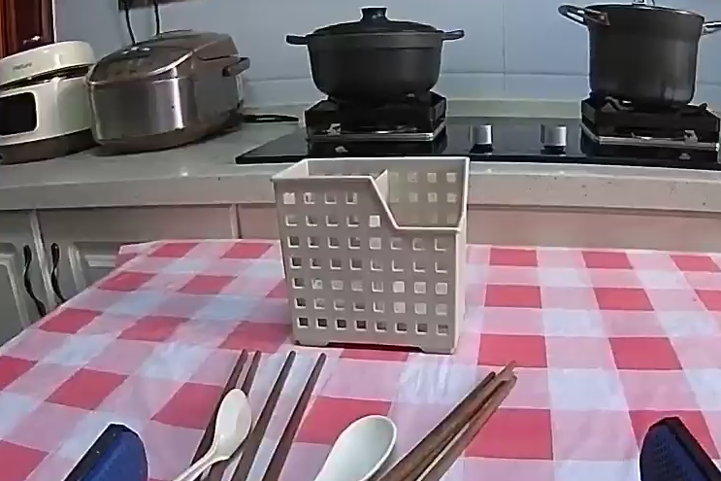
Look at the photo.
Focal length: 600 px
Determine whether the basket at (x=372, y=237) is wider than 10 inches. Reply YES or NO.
NO
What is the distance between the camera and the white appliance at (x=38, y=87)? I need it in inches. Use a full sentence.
In this image, the depth of the white appliance at (x=38, y=87) is roughly 40.5 inches.
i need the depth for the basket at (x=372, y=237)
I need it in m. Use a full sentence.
Along the camera's viewing axis, the basket at (x=372, y=237) is 0.466 metres out.
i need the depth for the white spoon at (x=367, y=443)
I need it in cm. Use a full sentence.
Relative to the camera, the white spoon at (x=367, y=443) sits at a depth of 36.0 centimetres.
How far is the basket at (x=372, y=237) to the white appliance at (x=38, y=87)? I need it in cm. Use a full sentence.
The real-world distance between the basket at (x=372, y=237) and the white appliance at (x=38, y=87) is approximately 96.6 centimetres.
